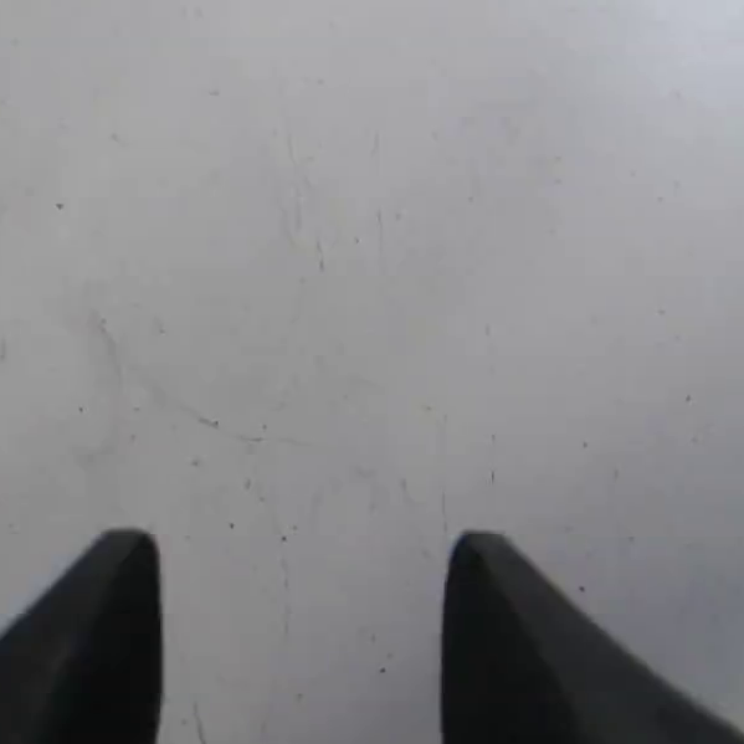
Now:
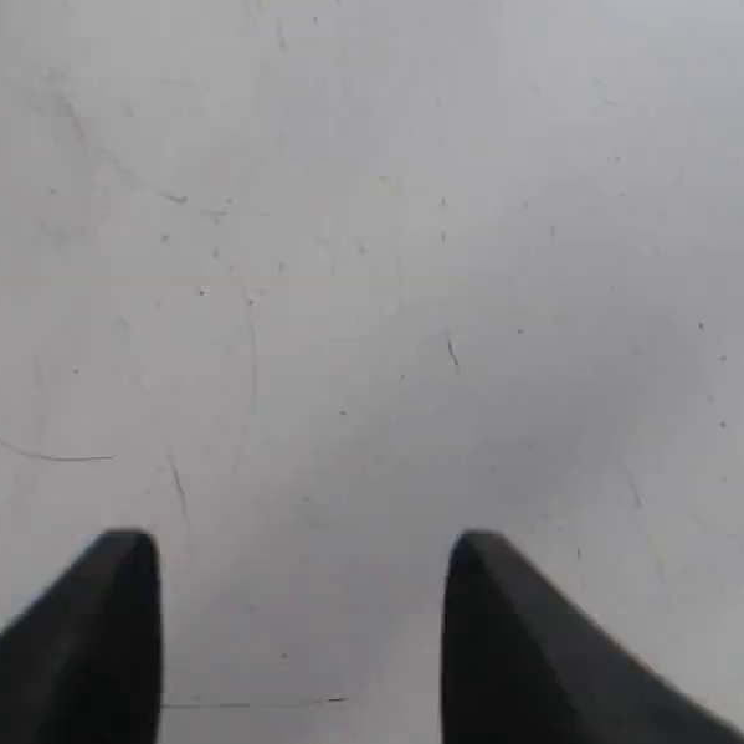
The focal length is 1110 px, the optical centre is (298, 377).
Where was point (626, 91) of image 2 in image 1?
[693, 326]
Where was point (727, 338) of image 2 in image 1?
out of view
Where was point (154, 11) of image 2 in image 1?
[191, 229]
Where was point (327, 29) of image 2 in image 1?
[369, 251]
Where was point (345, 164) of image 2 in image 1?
[387, 393]
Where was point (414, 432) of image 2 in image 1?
hidden
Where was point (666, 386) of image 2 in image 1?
out of view
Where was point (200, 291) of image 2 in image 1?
[230, 523]
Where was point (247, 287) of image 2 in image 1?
[280, 521]
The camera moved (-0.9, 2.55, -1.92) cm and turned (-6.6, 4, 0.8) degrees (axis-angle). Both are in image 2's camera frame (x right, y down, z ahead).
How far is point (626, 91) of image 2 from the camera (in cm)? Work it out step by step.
Same point in image 1: (693, 326)
Lens distortion: small
With the camera's turn undone = (693, 326) rotated by (6.6, -4, -0.8) degrees = (610, 194)
Disparity in y = 194 − 91 = 103 px
Pixels from centre = 194 − 377 = -183 px
Depth = (focal length × move down − pixels from centre × move ahead) / disparity = (1110 × 2.55 − (-183) × (-1.92)) / 103 = (2830.5 − 351.36) / 103 = 2479.14 / 103 = 24.1 cm
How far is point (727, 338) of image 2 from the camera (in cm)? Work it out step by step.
Same point in image 1: out of view, so can't triangulate
Estimated depth ≈ 23.9 cm
